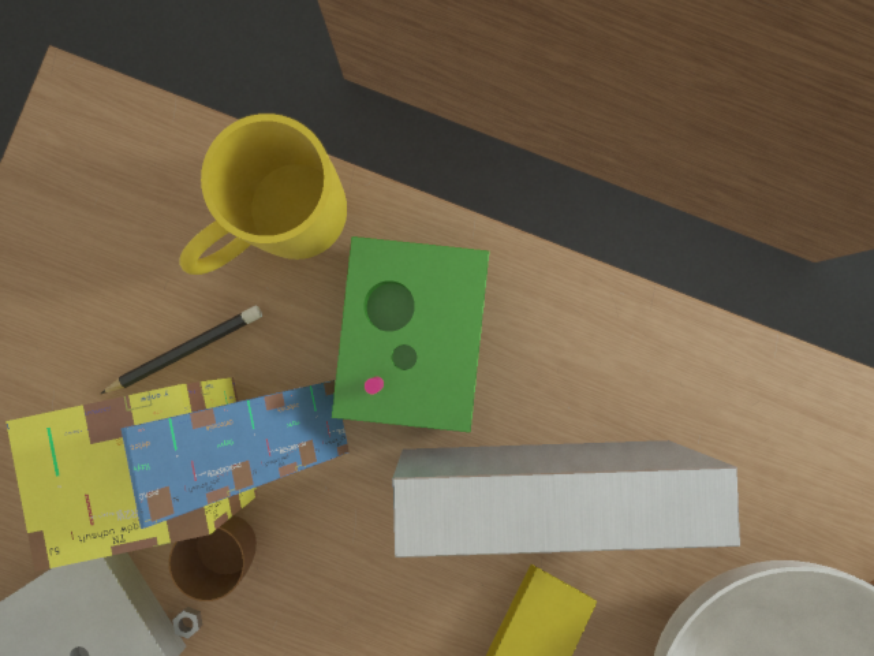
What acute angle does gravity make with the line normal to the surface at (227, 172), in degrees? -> 89
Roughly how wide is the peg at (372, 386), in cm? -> 0.9
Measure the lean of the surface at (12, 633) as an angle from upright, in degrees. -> 90
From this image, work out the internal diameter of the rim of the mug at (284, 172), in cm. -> 6.6
